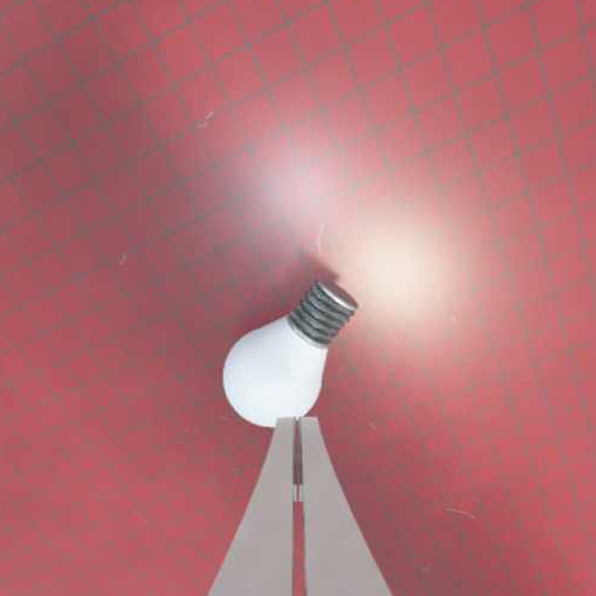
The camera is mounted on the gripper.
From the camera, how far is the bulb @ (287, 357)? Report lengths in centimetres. About 18.7 centimetres.
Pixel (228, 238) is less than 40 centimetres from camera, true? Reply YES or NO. YES
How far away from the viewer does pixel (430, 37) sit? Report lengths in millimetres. Pixel (430, 37) sits about 181 millimetres away.
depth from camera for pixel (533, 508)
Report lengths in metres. 0.272 metres from the camera.
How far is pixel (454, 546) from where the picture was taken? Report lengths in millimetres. Approximately 284 millimetres.
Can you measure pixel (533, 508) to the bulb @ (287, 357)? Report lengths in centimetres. Around 21.6 centimetres.
